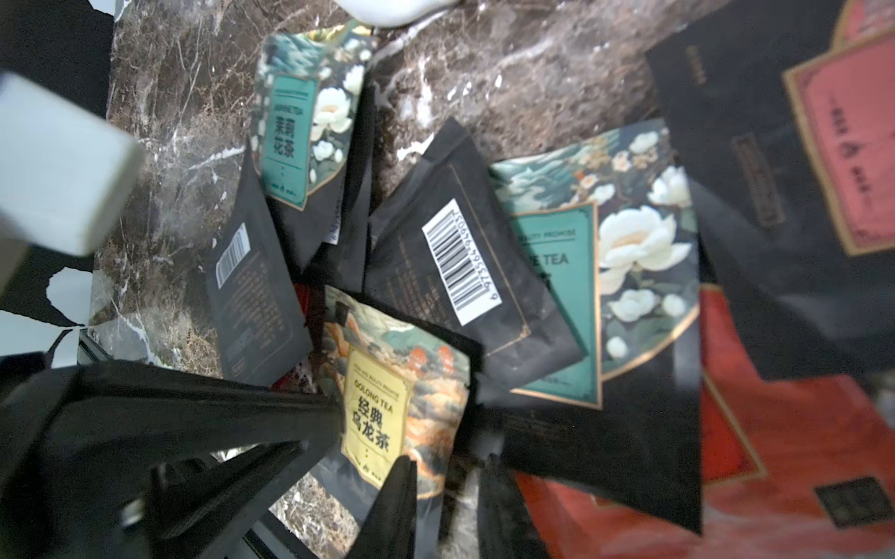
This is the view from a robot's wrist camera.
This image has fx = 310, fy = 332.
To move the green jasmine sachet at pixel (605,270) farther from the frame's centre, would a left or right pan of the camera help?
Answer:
left
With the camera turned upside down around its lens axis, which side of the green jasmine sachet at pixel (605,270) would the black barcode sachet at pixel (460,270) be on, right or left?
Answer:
right
